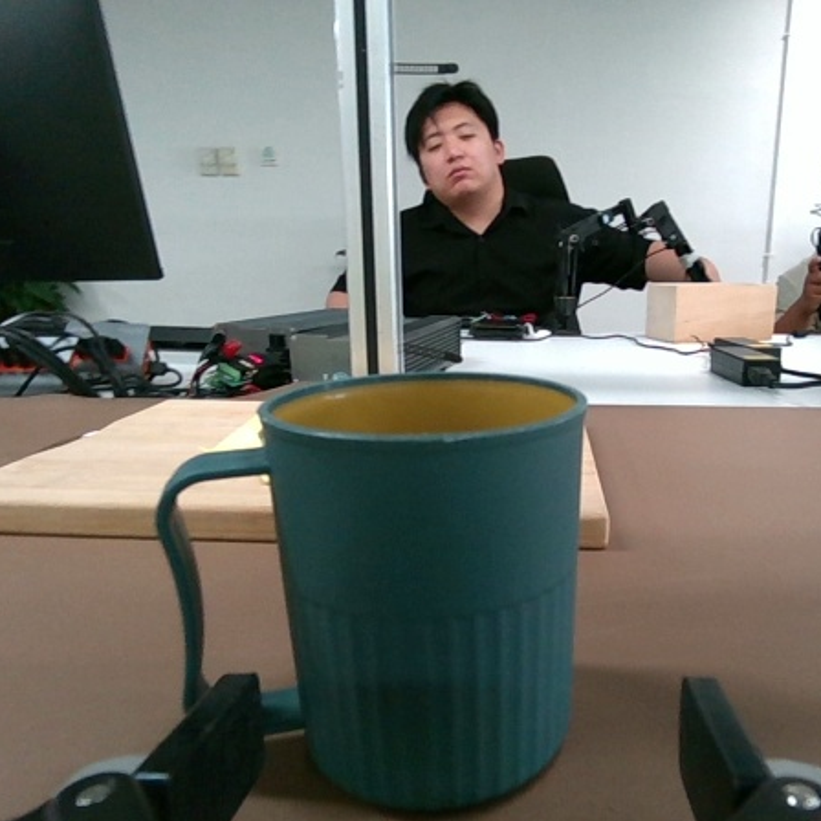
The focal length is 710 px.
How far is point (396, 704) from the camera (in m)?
0.16
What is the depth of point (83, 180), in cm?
84.9
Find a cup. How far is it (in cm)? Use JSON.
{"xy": [427, 585], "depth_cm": 15.5}
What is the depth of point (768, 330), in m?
1.22
